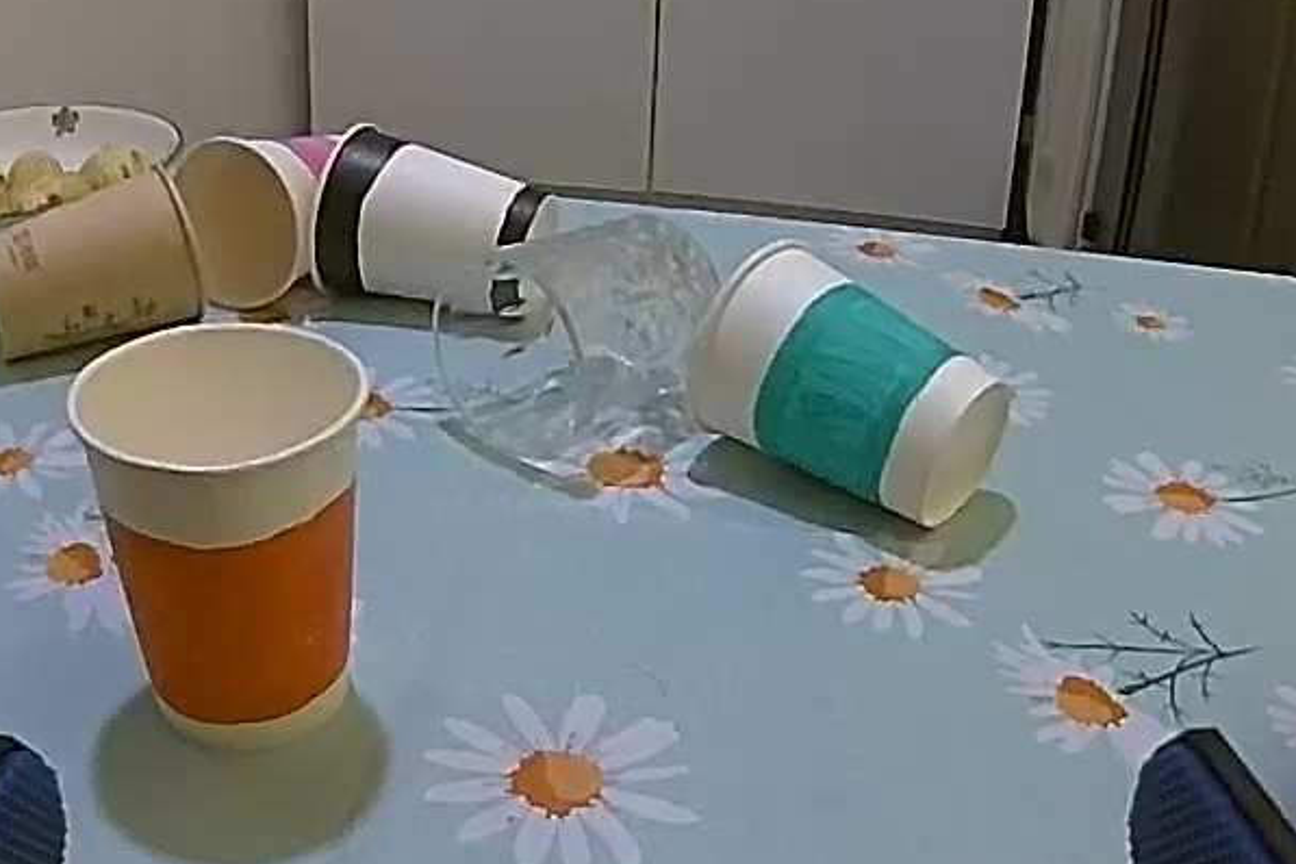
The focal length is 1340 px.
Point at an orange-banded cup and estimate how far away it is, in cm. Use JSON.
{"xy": [231, 563], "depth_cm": 29.2}
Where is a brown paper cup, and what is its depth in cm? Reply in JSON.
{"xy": [85, 291], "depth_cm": 50.6}
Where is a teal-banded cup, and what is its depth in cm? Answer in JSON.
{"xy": [849, 411], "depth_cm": 41.5}
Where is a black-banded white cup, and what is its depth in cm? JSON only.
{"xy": [422, 222], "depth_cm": 54.7}
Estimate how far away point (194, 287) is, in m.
0.528
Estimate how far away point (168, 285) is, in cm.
52.1
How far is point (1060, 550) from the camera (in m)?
0.417
